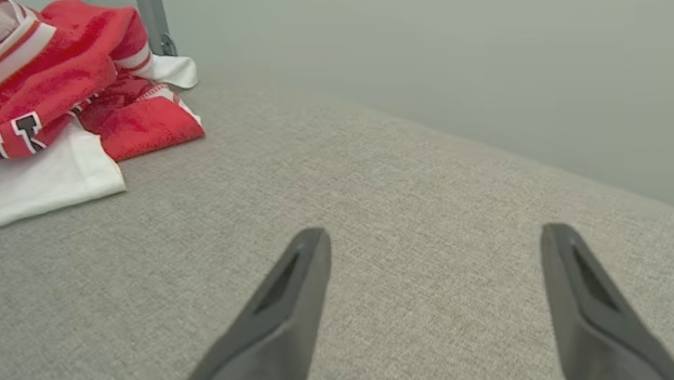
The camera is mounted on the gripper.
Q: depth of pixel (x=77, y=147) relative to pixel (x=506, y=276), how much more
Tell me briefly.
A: It's 8.9 cm deeper.
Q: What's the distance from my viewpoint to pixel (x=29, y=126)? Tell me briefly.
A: It's 31.3 cm away.
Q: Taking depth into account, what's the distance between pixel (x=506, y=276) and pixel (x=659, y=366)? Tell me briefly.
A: Around 17.4 cm, point to point.
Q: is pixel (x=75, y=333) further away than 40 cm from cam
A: No.
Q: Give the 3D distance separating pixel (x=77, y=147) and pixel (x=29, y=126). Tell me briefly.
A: I'd say 2.5 cm.
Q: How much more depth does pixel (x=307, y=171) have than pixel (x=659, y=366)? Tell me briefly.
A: 26.2 cm behind.
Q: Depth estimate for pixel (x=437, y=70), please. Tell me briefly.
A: Close to 69.1 cm.
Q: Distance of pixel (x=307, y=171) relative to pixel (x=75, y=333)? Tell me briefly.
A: Looks like 15.0 cm.
